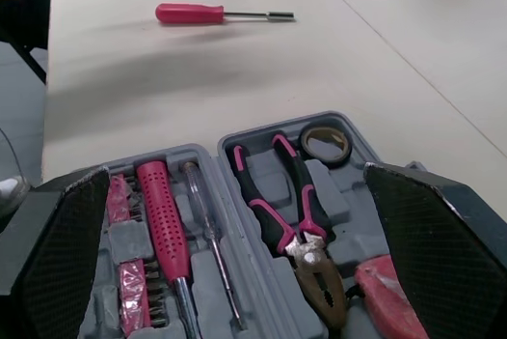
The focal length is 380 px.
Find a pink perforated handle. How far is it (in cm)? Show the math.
Pixel: (164, 225)
Edge pixels: (148, 225), (178, 218)
Span in pixels = sqrt((178 - 148)^2 + (225 - 218)^2) = 31 px
Real span: about 2.2 cm
Distance from the camera = focal length * real span / span in pixels = 380 * 2.2 / 31 = 27.0 cm
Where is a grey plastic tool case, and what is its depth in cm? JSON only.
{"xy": [284, 331], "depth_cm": 21.2}
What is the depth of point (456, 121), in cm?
34.2
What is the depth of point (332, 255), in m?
0.246
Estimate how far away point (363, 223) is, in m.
0.265
